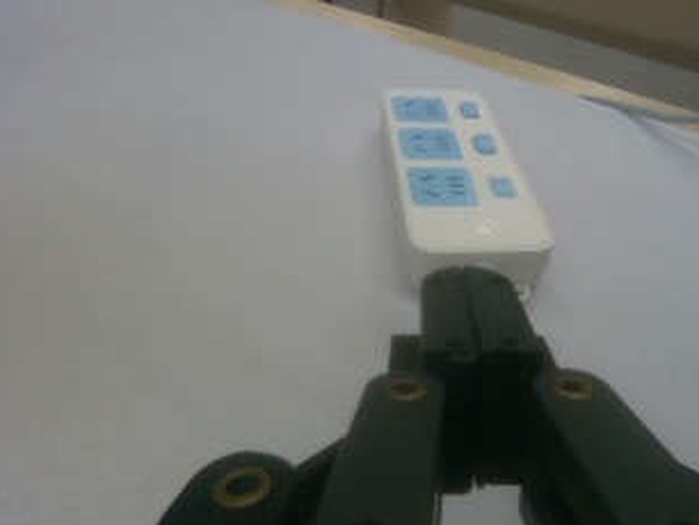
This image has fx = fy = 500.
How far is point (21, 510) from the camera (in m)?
0.159
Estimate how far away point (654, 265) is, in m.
0.278
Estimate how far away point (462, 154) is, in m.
0.281
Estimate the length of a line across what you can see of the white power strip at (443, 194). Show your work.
Actual size ≈ 7.4 cm
Edges: (395, 200), (529, 186)
Apparent size = √((529 − 395)² + (200 − 186)²) = 135 px
